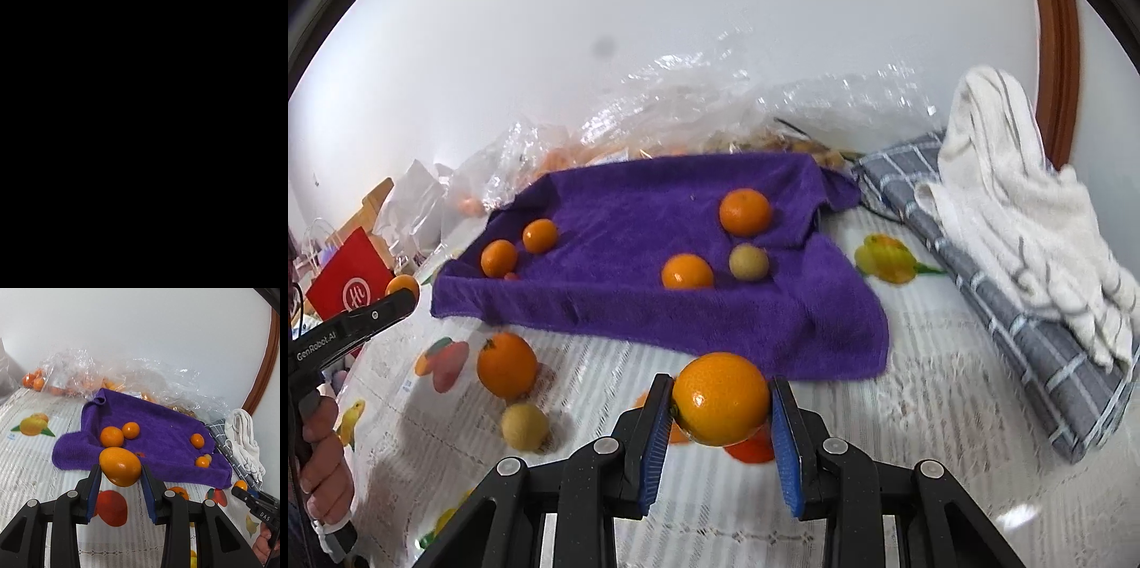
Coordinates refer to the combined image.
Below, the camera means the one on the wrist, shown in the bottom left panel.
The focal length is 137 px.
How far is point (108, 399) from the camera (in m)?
0.333
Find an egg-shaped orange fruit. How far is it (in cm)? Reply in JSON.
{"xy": [120, 466], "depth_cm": 10.7}
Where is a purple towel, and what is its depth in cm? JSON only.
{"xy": [158, 421], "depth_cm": 36.0}
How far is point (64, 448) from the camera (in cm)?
17.2
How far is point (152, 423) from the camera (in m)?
0.340
